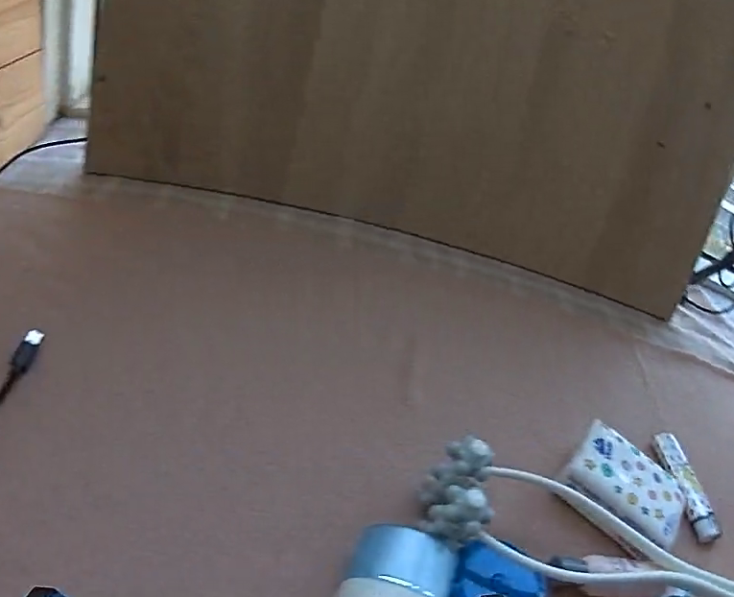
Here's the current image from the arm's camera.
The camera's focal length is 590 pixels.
For this image, determine the depth of the spot at pixel (108, 32).
Answer: 414 mm
Has the spot at pixel (217, 501) got more than 100 mm of space between it and the camera?
Answer: yes
How far is the spot at pixel (581, 50) from me, looking through this camera?
Answer: 433 mm
